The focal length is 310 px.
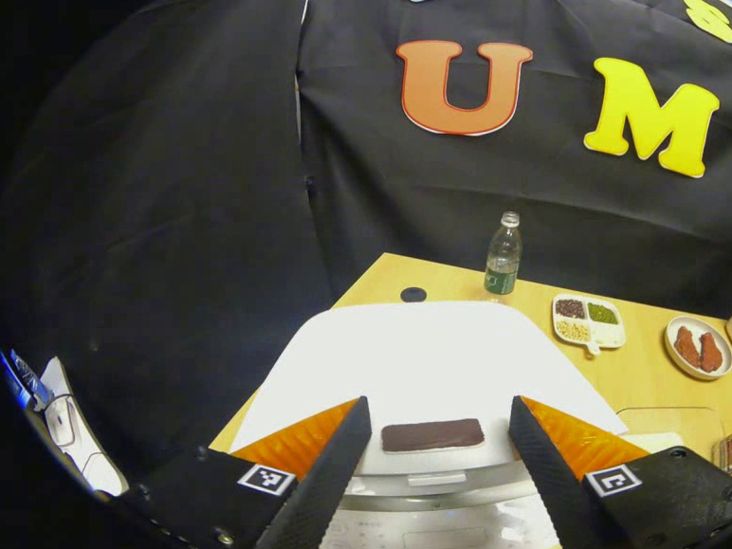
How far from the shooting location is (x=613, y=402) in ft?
0.94

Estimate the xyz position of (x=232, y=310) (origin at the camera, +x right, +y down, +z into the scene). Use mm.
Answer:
(-357, 101, 737)

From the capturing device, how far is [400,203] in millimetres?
708

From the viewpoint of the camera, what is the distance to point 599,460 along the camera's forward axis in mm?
62

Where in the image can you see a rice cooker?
(425, 360)

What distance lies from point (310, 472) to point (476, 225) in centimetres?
67.4

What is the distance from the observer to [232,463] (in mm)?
78

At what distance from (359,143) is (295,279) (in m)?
0.44

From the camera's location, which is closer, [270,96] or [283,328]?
[270,96]

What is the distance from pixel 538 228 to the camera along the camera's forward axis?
1.963 ft

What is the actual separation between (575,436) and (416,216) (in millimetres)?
669

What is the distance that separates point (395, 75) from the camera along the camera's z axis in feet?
1.85

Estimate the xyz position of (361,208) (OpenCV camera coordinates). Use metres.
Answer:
(-0.017, -0.192, 0.766)

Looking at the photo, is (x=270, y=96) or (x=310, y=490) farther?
(x=270, y=96)

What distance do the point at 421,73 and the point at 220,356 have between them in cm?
93.0

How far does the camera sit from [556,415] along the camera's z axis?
0.10 meters

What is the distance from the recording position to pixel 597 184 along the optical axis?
48.6cm

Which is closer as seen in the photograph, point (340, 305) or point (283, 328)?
point (340, 305)
